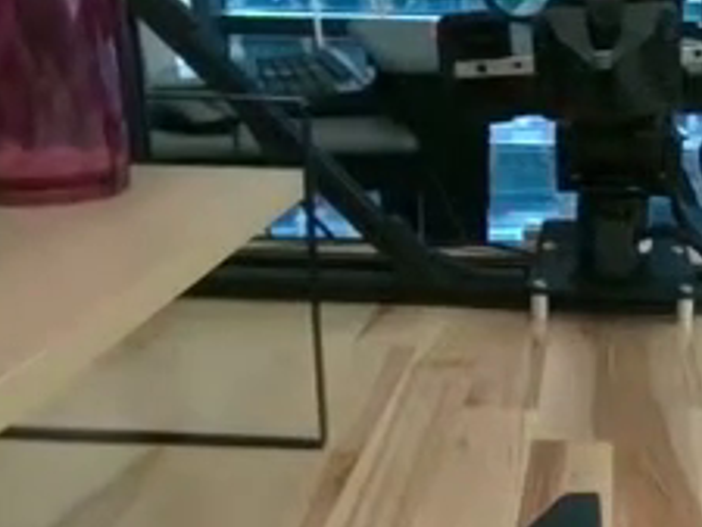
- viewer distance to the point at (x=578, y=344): 68.1 cm
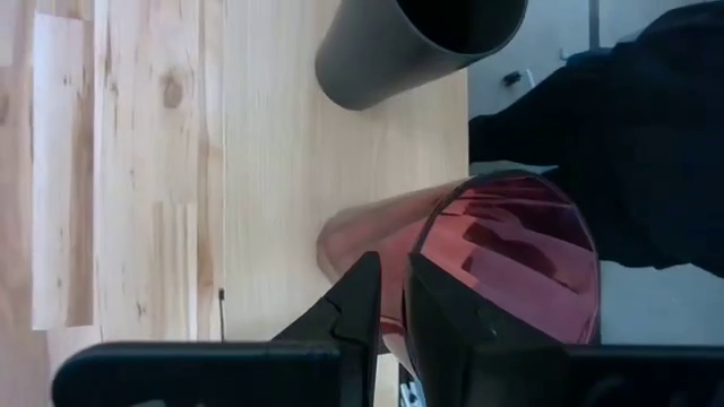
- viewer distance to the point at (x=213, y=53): 37.6 cm
